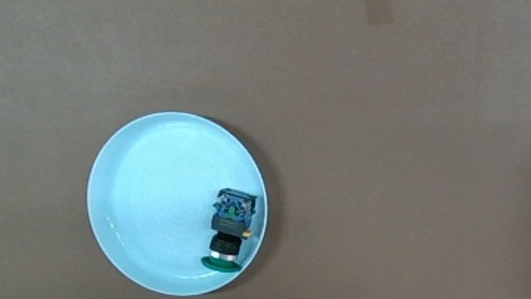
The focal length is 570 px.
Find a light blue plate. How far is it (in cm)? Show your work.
Location: (161, 171)
Endpoints: (115, 265), (239, 141)
Size in the image = √((239 - 115)² + (265 - 141)²) = 175 px
Real size ≈ 18.2 cm
Depth = focal length · real size / size in the image = 570 · 18.2 / 175 = 59.3 cm
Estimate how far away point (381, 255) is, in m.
0.57
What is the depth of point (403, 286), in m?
0.57
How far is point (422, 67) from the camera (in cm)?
53.8
